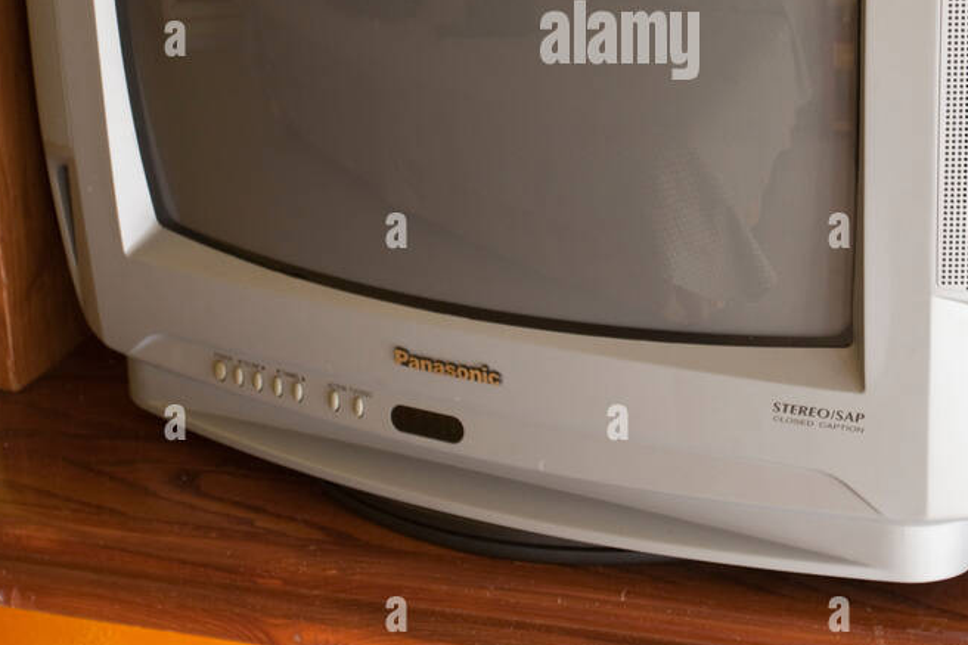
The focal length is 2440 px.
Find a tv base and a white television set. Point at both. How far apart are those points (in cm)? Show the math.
Tv base: pixel (573, 502), depth ~ 129.9 cm
White television set: pixel (613, 22), depth ~ 121.9 cm
Gap across the image ~ 25.4 cm
Depth gap = 129.9 - 121.9 = 8.0 cm
Distance = sqrt(gap across the image**2 + depth gap**2) = sqrt(25.4**2 + 8.0**2) = 26.6 cm
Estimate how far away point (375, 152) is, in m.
1.300
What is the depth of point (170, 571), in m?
1.309
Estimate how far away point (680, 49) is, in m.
1.214
